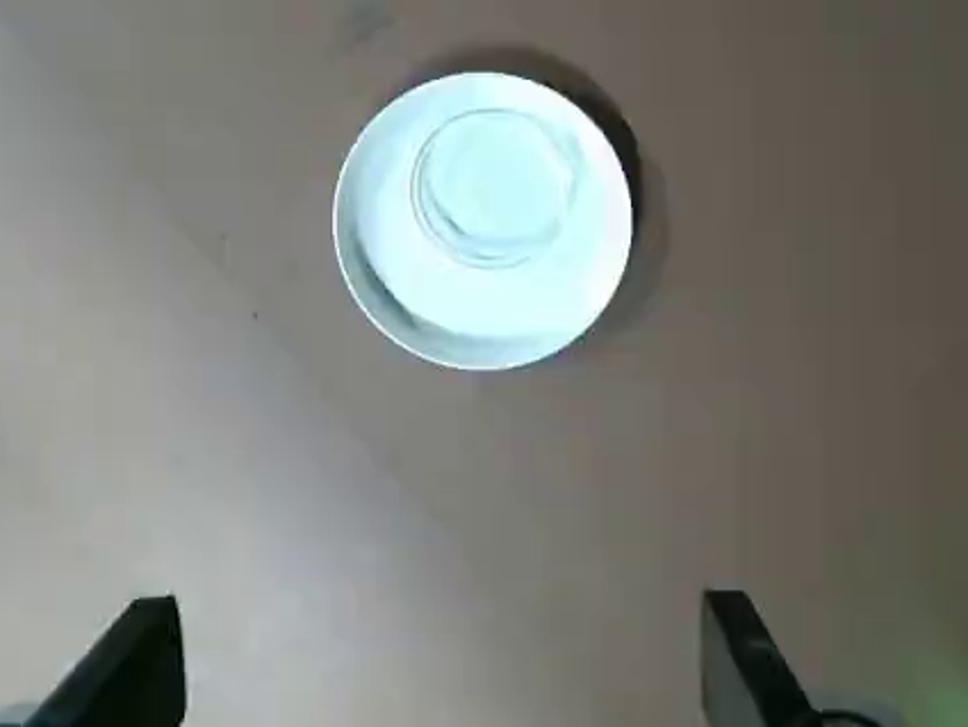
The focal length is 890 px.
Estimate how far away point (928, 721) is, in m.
0.619
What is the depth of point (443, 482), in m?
0.596
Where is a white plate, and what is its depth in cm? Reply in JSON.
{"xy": [481, 203], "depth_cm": 55.5}
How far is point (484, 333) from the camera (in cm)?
57.1
